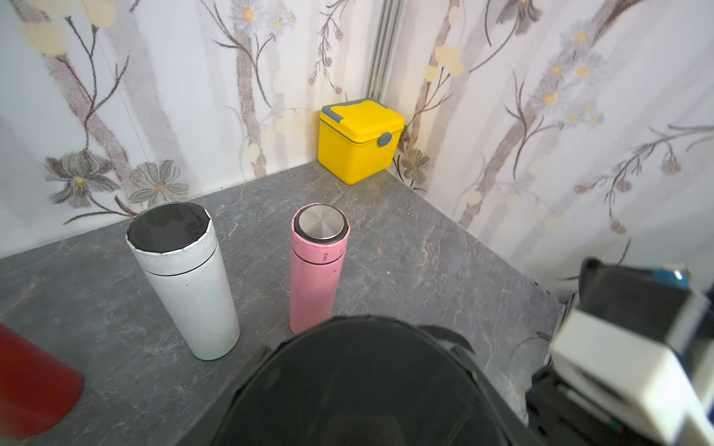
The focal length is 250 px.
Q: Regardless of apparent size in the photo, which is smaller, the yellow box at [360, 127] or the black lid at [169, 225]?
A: black lid
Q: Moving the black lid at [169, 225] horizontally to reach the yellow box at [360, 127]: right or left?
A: right
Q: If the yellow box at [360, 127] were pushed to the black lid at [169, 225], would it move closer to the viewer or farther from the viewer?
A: closer
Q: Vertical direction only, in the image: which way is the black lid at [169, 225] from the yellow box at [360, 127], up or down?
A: down
